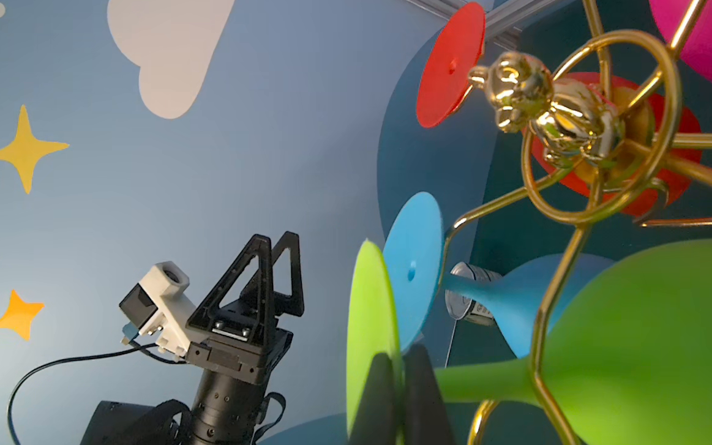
Need depth of pixel 399,98 from the camera. Measure in cm.

Approximately 73.7 cm

Report the depth value at pixel 229,336. Measure in cm.

Approximately 34.9 cm

From this vantage point, how far off is pixel 365,234? Measure in cm.

Approximately 75.2 cm

Does pixel 450,182 or pixel 510,117 sit farther from the camera?

Pixel 450,182

What's the range from the camera to pixel 70,316? Measure in cm.

Approximately 65.6 cm

Can you tell how far pixel 399,55 is from the camera? Measure in cm.

Approximately 72.7 cm

Based on this photo, what's the distance between pixel 399,55 and pixel 510,117? Measure in cm.

Approximately 65.4 cm

